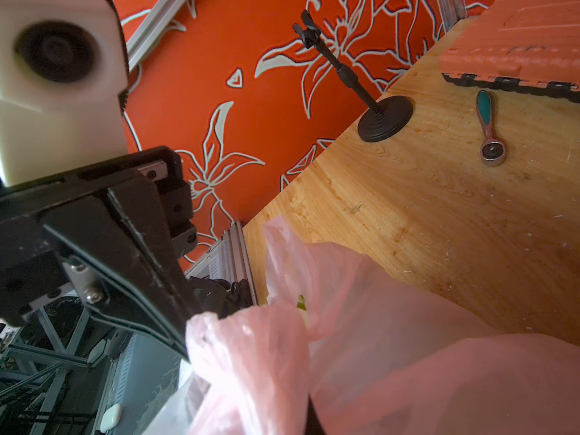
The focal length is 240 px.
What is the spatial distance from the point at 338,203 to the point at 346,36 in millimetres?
374

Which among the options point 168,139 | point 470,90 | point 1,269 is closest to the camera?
point 1,269

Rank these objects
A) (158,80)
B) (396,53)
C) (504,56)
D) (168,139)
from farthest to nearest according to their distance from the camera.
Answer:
(396,53) → (168,139) → (158,80) → (504,56)

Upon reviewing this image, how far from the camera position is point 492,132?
0.377 m

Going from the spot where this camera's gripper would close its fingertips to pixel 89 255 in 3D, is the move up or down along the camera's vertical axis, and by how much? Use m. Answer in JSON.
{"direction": "up", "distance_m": 0.035}

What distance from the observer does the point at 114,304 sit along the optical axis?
0.355ft

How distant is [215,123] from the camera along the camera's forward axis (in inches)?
22.49

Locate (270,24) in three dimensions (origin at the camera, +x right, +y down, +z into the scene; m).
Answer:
(-0.043, -0.382, 0.505)

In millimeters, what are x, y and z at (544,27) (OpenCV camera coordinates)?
(354, -247, 352)

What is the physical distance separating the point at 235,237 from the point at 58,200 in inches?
23.51

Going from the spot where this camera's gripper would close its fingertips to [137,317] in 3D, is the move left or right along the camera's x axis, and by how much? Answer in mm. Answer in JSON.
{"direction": "left", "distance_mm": 63}

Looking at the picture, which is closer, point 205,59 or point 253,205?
point 205,59

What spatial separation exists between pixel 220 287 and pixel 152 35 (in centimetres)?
45.2

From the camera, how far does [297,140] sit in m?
0.660

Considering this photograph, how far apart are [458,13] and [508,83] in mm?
346

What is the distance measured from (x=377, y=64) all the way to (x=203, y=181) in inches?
20.83

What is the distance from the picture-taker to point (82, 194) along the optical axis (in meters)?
0.096

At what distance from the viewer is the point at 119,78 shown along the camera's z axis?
91 millimetres

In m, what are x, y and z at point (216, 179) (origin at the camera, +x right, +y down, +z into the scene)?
(-0.199, -0.097, 0.647)

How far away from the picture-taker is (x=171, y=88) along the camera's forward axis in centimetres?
50.8

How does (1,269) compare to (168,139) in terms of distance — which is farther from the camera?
(168,139)

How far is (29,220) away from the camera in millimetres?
86

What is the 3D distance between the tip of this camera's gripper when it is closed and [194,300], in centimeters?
3.9

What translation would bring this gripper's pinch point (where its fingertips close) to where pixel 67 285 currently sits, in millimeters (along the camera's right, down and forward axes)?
(-103, -18, 16)

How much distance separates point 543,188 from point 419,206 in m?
0.134

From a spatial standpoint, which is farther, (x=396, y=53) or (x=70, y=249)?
(x=396, y=53)

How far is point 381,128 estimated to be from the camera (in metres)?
0.522
